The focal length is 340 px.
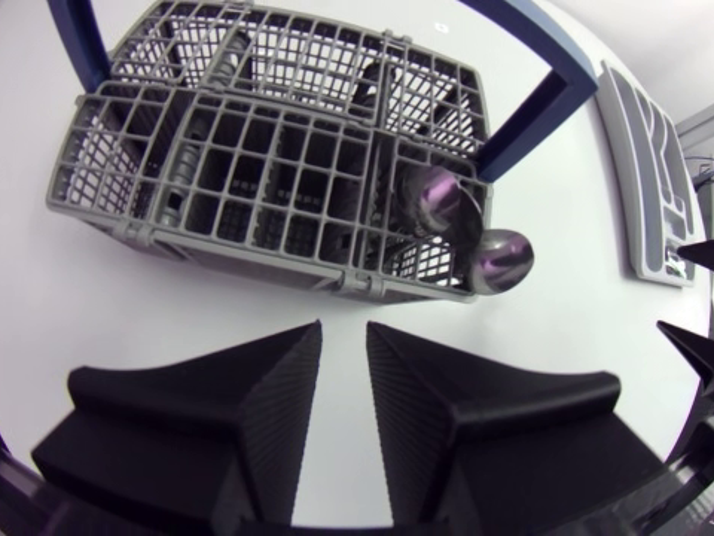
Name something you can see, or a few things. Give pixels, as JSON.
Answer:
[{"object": "cutlery basket", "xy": [256, 166]}]

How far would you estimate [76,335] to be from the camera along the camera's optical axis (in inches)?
7.77

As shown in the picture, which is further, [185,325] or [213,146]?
[185,325]

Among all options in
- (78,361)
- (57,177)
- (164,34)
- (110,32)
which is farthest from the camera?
(110,32)

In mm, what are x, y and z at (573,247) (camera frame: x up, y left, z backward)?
(19, -251, -333)

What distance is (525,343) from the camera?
0.296m

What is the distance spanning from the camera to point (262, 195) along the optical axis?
14.0 centimetres

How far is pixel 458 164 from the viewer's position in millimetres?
160

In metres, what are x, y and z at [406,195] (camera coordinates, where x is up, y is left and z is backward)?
(0.031, -0.021, -0.140)

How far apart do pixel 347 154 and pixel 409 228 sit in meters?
0.046

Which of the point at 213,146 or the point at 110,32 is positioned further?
the point at 110,32

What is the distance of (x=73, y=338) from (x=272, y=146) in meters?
0.230

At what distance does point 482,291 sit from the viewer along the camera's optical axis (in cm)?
14.2

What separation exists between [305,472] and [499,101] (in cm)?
42.6

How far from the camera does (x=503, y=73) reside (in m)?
0.352

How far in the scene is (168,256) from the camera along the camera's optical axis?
0.685 ft

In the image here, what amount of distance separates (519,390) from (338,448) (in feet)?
0.772

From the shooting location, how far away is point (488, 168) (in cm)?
15.3
